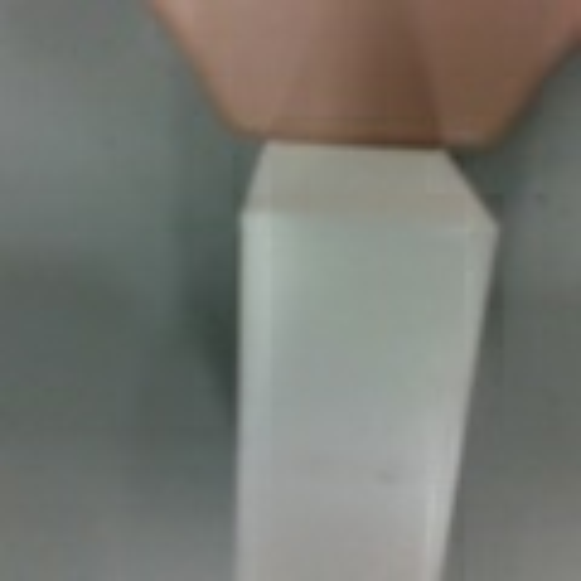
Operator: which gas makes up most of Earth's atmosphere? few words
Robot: Nitrogen
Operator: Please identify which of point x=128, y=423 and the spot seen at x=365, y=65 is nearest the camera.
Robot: The spot seen at x=365, y=65.
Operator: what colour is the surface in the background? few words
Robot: Dull grey
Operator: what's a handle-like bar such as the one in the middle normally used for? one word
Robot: Gripping
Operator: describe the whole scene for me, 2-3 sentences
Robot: A pale, whitish bar that looks like a handle runs up from the bottom edge to a wider pinkish-brown piece with angled sides, which is cut off at the top. Both are against a plain grey surface. The image is blurry, so it's hard to say exactly what the object is.
